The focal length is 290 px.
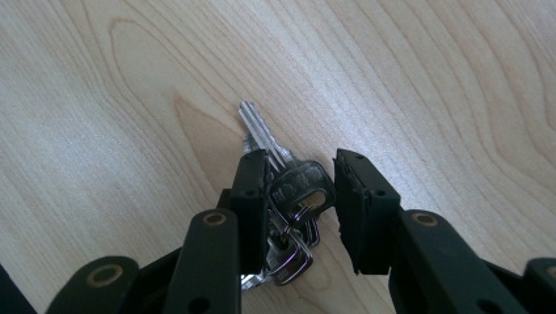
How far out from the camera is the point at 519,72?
0.399ft

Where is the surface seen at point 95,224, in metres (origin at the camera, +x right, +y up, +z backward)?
(-0.077, -0.029, -0.120)

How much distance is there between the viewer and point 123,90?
0.392 feet

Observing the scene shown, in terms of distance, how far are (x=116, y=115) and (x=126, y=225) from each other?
0.047 meters

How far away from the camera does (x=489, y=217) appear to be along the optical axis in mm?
123

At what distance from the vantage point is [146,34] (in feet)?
0.392

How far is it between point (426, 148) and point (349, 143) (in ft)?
0.110

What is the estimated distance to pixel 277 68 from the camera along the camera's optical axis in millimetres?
120

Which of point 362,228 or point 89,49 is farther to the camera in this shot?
point 89,49

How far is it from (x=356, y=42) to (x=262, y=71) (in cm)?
4.1

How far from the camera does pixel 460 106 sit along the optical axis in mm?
122

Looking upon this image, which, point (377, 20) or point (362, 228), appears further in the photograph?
point (377, 20)

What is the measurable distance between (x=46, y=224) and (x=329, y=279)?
123 mm

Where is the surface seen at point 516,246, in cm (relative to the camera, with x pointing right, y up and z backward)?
(10.4, -3.9, -12.3)

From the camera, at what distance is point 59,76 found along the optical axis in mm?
119

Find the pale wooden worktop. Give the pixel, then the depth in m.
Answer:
(425, 85), 0.121 m

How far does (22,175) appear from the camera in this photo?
0.392ft
